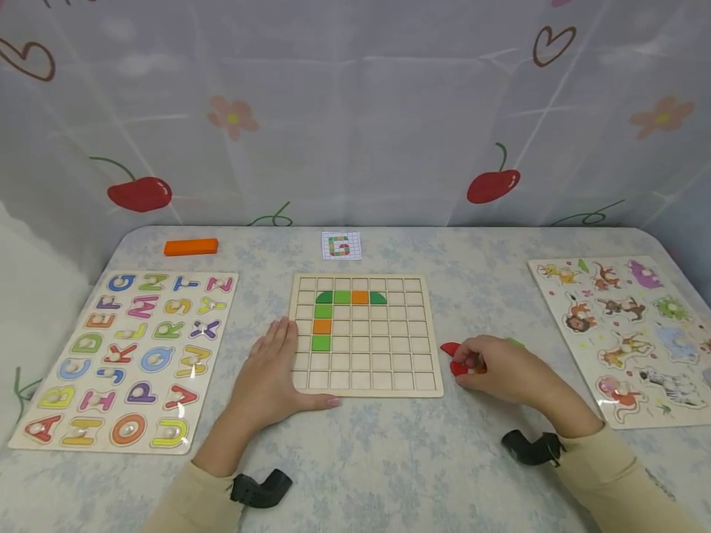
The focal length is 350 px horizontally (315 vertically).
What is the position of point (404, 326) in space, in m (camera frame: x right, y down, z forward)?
(0.075, 0.101, 0.541)

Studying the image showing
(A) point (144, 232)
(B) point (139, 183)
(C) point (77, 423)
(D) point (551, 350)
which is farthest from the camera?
(A) point (144, 232)

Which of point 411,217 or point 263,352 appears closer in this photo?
point 263,352

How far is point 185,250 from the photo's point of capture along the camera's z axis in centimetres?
62.2

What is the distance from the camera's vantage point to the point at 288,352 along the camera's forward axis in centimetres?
48.6

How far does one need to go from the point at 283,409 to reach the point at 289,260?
281 mm

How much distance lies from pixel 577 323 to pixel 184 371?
587mm

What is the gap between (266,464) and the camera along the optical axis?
42.0cm

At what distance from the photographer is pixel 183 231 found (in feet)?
2.188

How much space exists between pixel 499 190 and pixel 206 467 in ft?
2.067

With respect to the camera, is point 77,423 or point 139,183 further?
point 139,183

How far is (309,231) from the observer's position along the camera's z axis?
2.171ft

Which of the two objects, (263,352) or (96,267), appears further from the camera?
(96,267)

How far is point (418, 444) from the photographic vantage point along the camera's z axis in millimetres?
440

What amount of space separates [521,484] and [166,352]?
49.6cm

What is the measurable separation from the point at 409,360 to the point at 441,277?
174mm

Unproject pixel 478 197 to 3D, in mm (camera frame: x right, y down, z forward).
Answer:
(223, -140, 647)

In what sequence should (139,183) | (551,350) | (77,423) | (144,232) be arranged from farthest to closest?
1. (144,232)
2. (139,183)
3. (551,350)
4. (77,423)

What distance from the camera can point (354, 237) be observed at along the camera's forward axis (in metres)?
0.656

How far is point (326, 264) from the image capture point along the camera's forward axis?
2.056 ft

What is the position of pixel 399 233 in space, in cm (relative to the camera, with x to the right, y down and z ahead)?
(8.3, -7.0, 66.5)

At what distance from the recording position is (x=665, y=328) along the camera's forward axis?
0.541m

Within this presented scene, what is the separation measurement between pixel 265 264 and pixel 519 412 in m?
0.458
